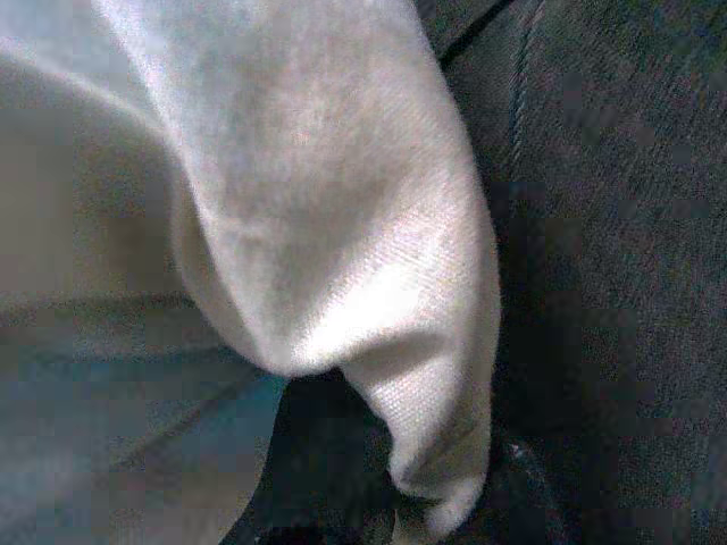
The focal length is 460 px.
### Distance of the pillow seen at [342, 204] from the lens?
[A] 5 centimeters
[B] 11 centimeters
A

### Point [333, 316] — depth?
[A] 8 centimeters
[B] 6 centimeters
B

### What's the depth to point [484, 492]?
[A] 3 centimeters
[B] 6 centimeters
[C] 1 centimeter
B

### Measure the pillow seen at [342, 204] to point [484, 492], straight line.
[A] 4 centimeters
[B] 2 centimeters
A

